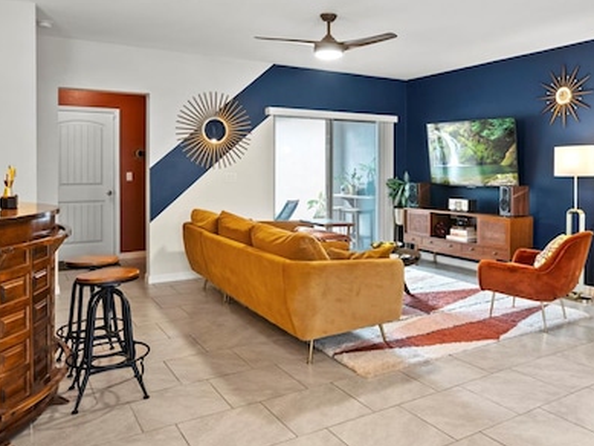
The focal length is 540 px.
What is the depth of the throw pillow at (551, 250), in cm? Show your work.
Opposite edges: (564, 233), (533, 266)
Real size ≈ 36.4 cm
Size in pixels = √((564 - 533)² + (266 - 233)²) = 45 px
Depth = focal length · real size / size in pixels = 540 · 36.4 / 45 = 436.8 cm
